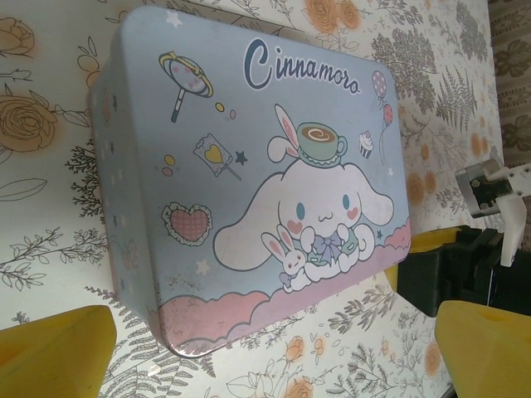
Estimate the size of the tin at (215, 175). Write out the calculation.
True span ~ 17.9 cm
Edge pixels: (103, 191), (402, 151)
Span in pixels = sqrt((402 - 103)**2 + (191 - 151)**2) = 302 px
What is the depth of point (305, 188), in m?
0.16
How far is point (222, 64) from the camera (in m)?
0.13
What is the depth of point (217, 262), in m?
0.12
